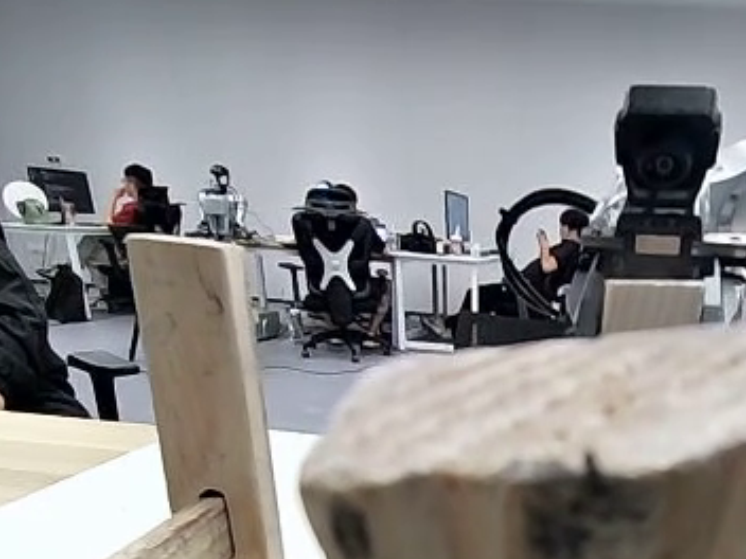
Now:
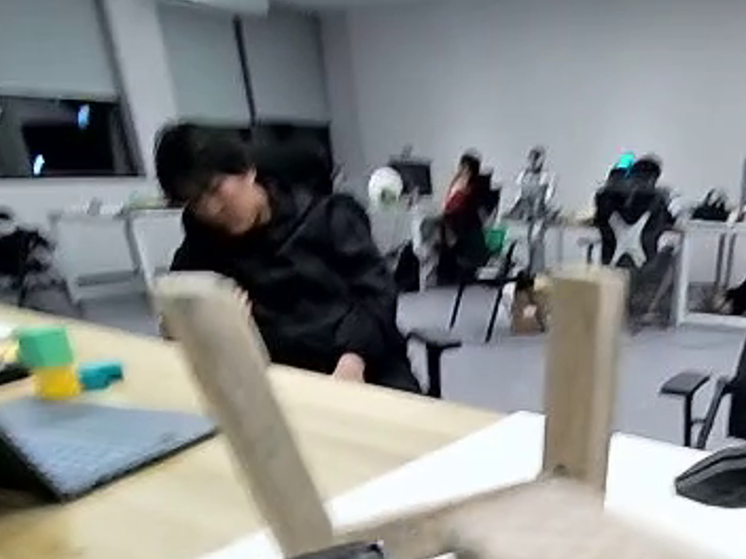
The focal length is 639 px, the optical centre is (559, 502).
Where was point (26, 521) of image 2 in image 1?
out of view
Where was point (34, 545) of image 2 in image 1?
out of view
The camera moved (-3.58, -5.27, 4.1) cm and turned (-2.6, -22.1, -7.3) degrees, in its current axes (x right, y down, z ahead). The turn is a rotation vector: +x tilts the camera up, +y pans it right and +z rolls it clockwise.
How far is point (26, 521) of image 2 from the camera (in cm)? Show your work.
In image 1: out of view, so can't triangulate
Estimated depth ≈ 54.9 cm
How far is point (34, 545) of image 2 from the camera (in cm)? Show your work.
In image 1: out of view, so can't triangulate
Estimated depth ≈ 51.8 cm
